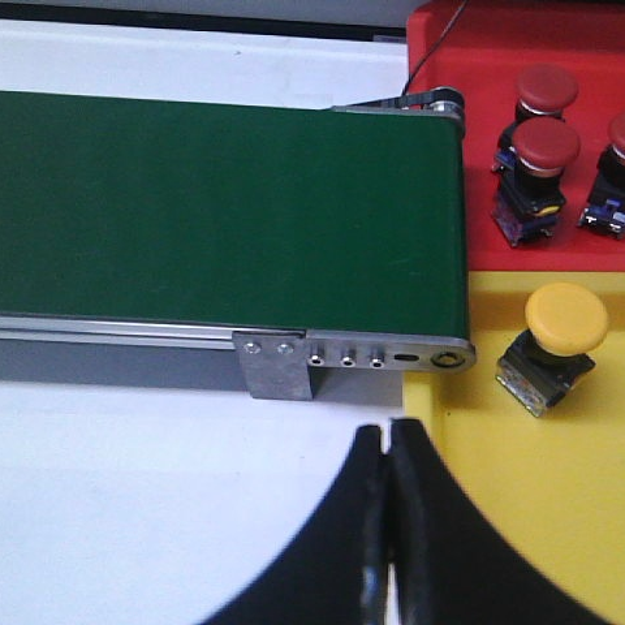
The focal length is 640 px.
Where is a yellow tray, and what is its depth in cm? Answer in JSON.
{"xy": [583, 485], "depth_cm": 32.8}
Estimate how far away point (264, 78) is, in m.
0.499
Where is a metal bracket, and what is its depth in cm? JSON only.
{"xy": [274, 357], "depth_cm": 31.0}
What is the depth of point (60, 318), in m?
0.294
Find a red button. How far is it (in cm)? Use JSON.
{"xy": [546, 142], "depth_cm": 35.7}
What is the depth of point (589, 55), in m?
0.521
